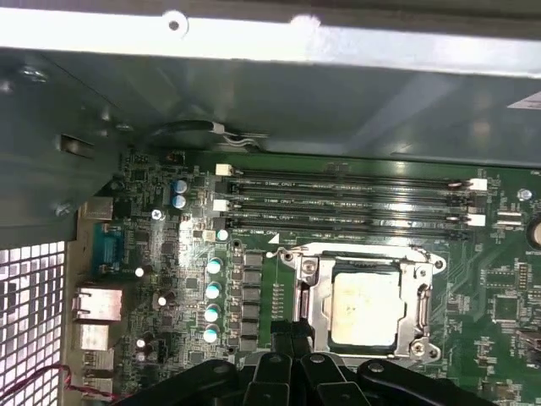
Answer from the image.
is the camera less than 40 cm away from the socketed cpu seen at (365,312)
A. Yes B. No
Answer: A
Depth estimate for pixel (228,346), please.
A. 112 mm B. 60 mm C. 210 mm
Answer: C
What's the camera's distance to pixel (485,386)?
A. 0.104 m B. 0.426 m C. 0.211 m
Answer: C
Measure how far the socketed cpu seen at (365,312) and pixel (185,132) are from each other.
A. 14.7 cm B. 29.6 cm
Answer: A
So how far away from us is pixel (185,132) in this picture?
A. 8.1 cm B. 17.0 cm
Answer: B
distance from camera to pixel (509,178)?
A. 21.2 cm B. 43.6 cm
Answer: A
